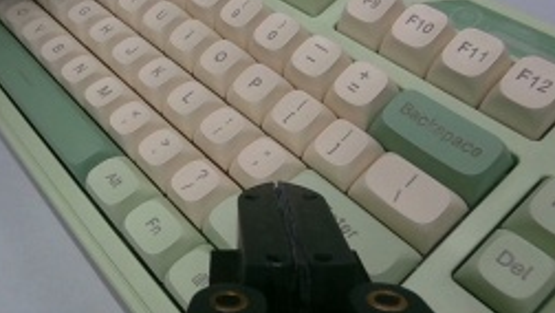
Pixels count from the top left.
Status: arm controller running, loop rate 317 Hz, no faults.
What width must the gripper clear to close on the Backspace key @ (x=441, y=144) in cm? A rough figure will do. 2
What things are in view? A keyboard, a black gripper and a plain greyish surface are in view.
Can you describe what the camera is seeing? The view is a close, tilted look at a computer keyboard with cream and green keycaps in a pale green case. A black gripper reaches in from the bottom edge and covers part of the keys. A plain greyish surface shows at the lower left.
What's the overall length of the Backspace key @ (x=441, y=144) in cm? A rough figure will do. 4
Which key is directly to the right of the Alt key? The Fn key
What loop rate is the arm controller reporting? The arm controller is reporting a loop rate of 317 Hz.
